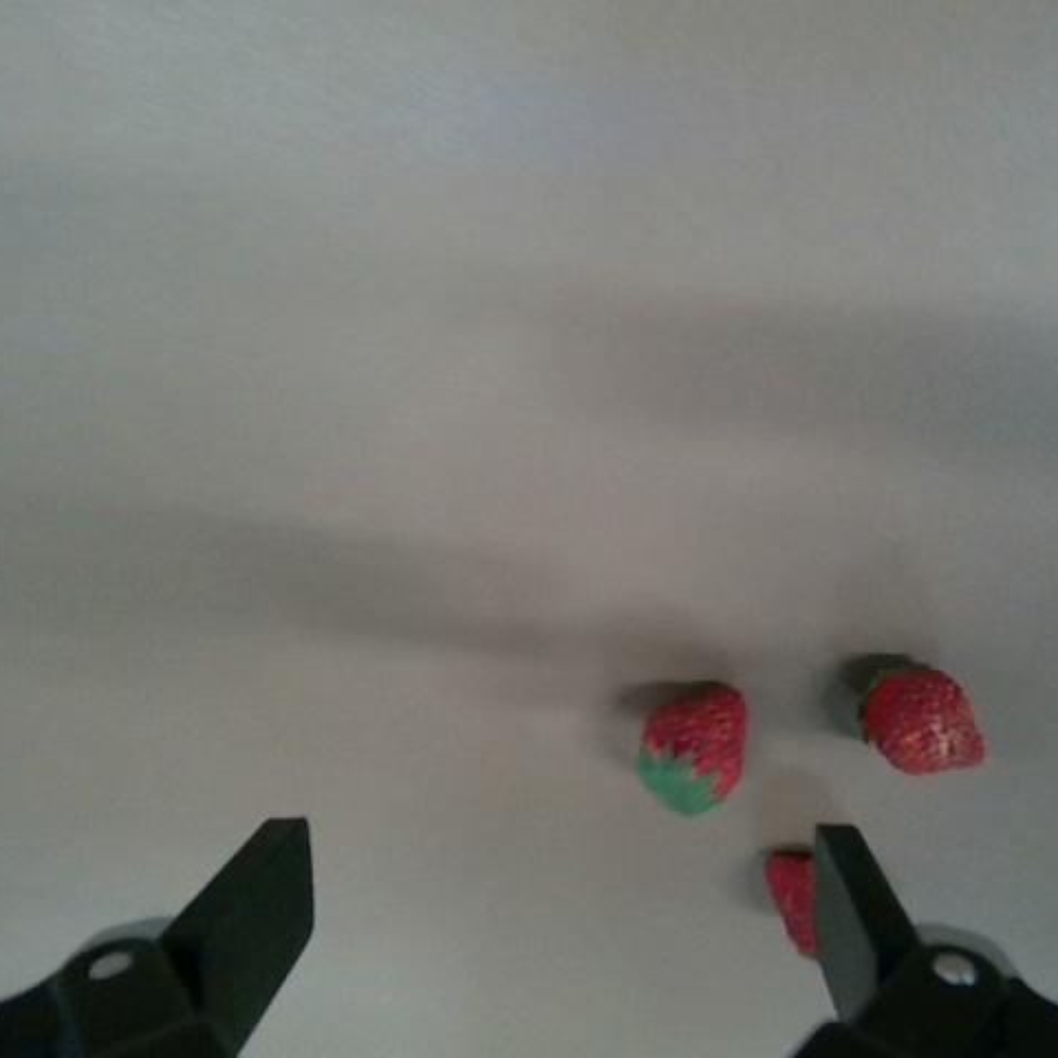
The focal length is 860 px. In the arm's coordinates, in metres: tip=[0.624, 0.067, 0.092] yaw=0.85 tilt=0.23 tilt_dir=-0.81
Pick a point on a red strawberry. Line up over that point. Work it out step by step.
Red strawberry: pixel (693, 737)
Where the gripper would land: (593, 622)
Offset right in the picture ≈ 0.028 m
Offset up in the picture ≈ -0.024 m
Picture right, in the arm's axes = (cos(yaw), sin(yaw)) = (cos(0.85), sin(0.85)) = (0.660, 0.751)
Picture up, in the arm's axes = (-sin(yaw), cos(yaw)) = (-0.751, 0.660)
Move = offset right × picture right + offset up × picture up = 0.028 × (0.660, 0.751) + (-0.024) × (-0.751, 0.660) = (0.037, 0.005) m
New position = tip + move = (0.624, 0.067) + (0.037, 0.005) = (0.661, 0.072) m
Length of the move = √(0.037² + 0.005²) = 0.037 m
Lined up before the move (within 0.02 m)? 0.037 ≥ 0.02, so no
